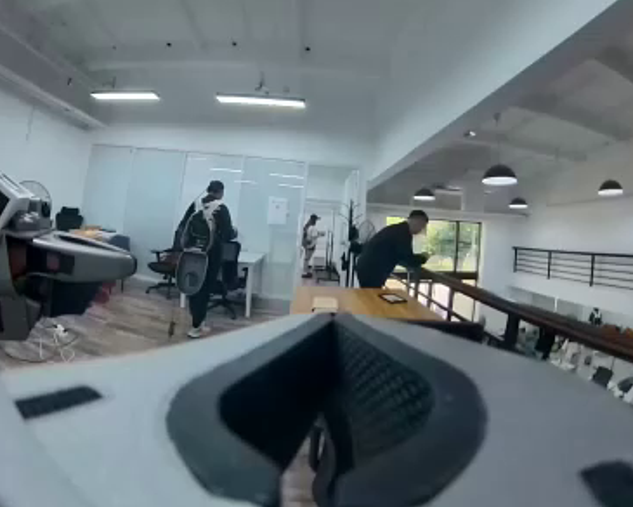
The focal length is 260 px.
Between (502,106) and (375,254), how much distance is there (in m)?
1.66

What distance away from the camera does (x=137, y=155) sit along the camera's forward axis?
404.6 centimetres

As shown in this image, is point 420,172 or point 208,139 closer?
point 208,139

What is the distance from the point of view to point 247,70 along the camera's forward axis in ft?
10.47

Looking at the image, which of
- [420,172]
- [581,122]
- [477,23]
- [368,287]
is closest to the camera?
[477,23]

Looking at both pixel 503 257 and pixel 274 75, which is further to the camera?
pixel 503 257

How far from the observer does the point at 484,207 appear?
6.19m

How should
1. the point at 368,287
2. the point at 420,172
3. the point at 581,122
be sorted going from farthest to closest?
the point at 420,172, the point at 581,122, the point at 368,287

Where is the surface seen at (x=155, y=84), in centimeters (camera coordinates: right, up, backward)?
(-291.7, 275.7, -357.3)

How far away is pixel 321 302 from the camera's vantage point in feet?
5.88

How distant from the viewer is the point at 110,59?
2.84 meters

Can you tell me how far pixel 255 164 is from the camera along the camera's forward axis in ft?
13.54

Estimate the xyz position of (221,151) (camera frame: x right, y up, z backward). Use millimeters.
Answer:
(-1642, 1643, -4067)

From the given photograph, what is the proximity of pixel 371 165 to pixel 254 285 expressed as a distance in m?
2.80

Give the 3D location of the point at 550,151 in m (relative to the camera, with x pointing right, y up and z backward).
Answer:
(5.438, 2.061, -4.370)

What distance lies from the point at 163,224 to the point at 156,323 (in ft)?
6.60

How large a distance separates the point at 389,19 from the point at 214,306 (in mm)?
4371

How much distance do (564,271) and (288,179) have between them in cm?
738.9

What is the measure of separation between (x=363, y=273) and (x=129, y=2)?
4.20m

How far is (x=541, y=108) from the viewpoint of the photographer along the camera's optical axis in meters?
3.04

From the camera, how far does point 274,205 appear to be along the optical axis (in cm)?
422.9

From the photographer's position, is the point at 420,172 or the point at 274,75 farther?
the point at 420,172

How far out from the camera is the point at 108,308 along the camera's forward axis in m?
2.91
